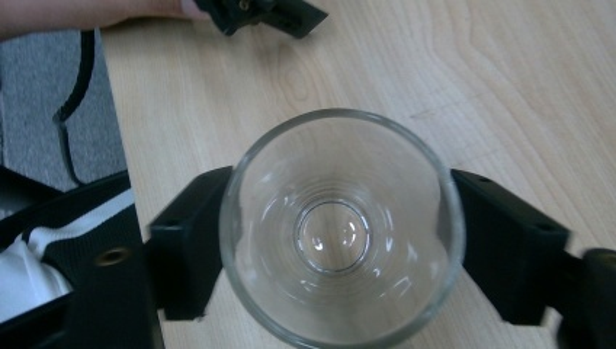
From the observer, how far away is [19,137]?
3.085 feet

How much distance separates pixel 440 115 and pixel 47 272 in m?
0.29

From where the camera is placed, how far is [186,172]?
0.20m

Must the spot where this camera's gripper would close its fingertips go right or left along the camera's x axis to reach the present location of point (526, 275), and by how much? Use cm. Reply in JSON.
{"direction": "right", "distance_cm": 4.0}

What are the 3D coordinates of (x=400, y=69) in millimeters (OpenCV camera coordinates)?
(61, -70, 209)

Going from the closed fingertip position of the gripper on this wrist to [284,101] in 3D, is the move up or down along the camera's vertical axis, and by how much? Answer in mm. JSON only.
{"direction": "up", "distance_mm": 55}

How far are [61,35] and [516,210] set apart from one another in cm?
133.2

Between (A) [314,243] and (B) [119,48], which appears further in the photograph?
(B) [119,48]

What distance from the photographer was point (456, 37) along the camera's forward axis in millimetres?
211

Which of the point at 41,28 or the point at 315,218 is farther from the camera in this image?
the point at 41,28

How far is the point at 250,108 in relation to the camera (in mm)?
210

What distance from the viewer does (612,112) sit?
7.59 inches

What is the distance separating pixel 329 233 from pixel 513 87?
15.1cm

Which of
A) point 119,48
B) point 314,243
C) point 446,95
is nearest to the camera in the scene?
point 314,243

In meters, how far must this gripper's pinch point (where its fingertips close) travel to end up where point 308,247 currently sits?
0.07

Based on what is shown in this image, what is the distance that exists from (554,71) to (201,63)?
9.22 inches

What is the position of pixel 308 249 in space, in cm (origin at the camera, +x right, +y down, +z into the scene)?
(0.1, 4.1, 17.4)

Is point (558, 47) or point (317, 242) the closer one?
point (317, 242)

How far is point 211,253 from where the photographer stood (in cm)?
8.0

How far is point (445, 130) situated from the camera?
7.77 inches

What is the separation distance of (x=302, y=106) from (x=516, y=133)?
0.13 metres

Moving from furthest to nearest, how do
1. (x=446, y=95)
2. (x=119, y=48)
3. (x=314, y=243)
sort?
(x=119, y=48)
(x=446, y=95)
(x=314, y=243)

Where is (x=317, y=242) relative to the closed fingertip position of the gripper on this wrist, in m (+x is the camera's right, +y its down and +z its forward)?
(-0.003, 0.031, 0.062)

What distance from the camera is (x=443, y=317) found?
173 mm

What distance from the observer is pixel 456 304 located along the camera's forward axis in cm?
17.5

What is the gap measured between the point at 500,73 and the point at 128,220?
0.28 metres

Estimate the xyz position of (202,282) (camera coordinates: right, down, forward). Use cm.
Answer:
(-2.5, 2.6, 7.5)
